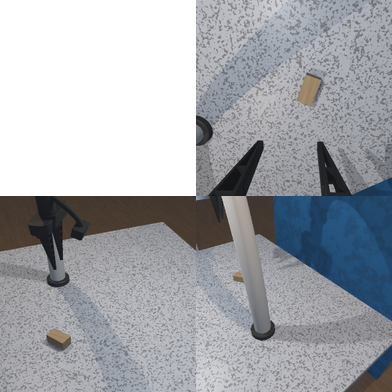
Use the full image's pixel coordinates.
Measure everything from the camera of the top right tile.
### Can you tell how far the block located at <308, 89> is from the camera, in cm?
Somewhere near 38.5 centimeters.

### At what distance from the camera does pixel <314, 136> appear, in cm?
Depth: 45.7 centimeters.

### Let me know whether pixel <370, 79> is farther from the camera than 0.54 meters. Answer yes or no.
no

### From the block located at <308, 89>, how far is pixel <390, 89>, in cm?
Approximately 20.4 centimeters.

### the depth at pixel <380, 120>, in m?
The camera is 0.417 meters from pixel <380, 120>.

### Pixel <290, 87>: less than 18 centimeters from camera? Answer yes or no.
no

